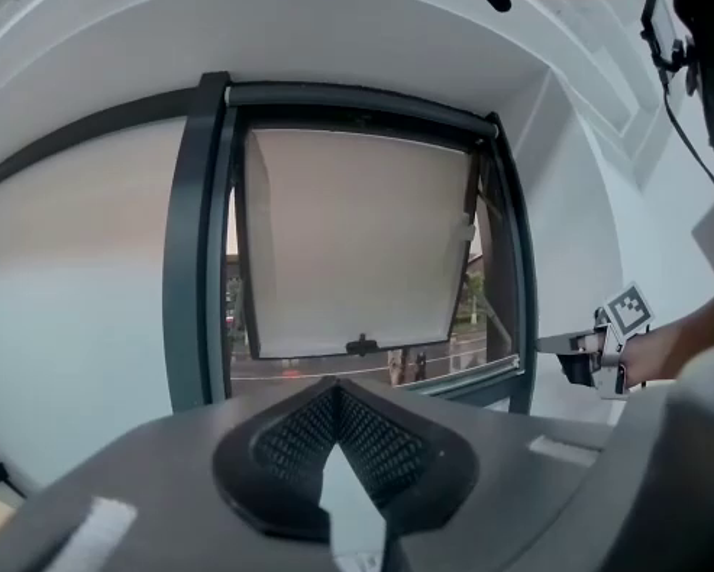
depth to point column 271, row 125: 499 millimeters
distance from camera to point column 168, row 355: 328 millimeters
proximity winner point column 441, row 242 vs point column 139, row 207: Point column 139, row 207
